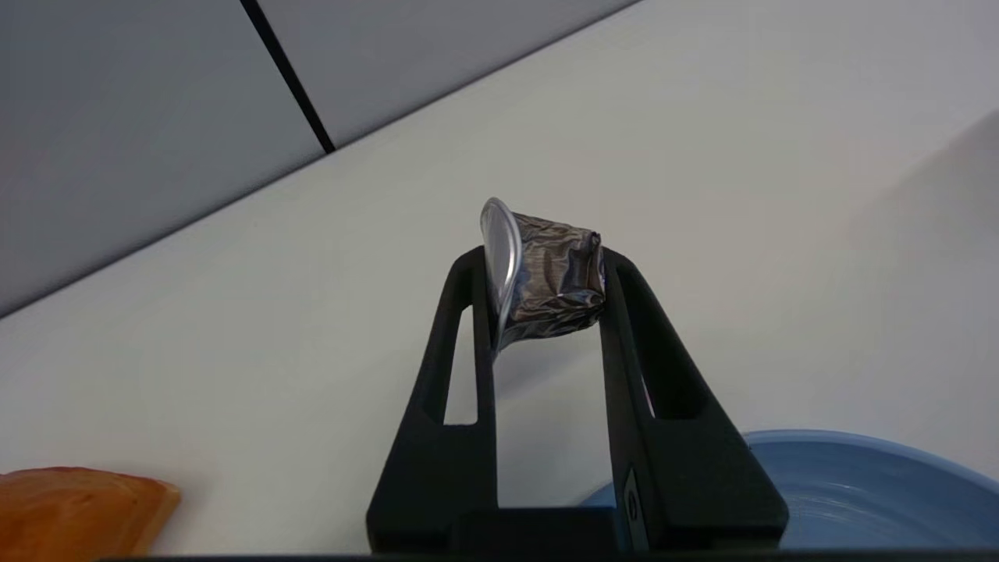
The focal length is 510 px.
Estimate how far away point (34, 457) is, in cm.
15.9
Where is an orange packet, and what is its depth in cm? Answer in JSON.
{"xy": [79, 507], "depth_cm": 12.1}
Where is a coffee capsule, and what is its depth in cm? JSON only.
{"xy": [550, 282], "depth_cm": 10.7}
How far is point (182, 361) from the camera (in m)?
0.170
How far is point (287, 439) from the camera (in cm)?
16.1
